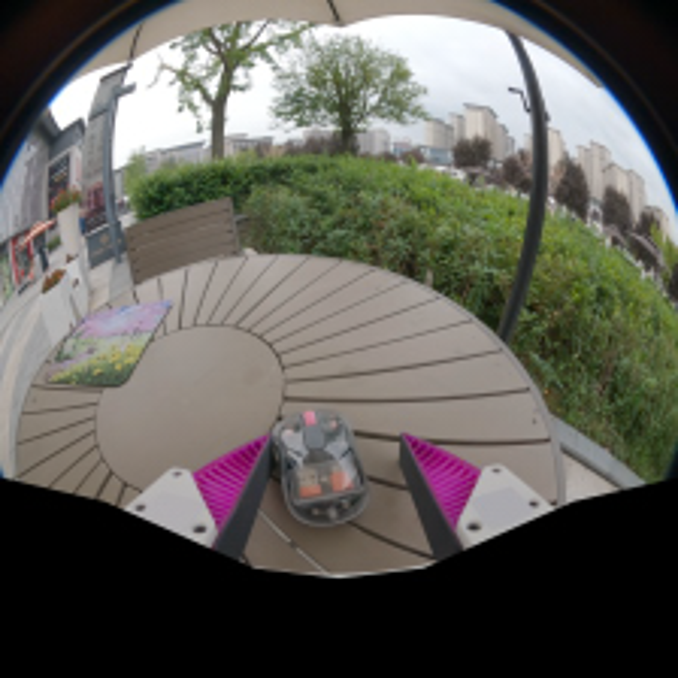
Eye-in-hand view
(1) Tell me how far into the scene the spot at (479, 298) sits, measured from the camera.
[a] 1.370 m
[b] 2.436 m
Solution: a
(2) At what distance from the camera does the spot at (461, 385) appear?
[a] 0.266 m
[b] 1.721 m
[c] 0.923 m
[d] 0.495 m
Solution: a
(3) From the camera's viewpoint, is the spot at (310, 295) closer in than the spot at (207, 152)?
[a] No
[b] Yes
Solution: b
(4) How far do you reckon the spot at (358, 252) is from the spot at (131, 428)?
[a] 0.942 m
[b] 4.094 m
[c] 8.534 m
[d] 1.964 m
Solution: d
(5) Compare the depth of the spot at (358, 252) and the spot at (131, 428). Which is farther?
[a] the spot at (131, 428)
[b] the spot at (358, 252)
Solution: b
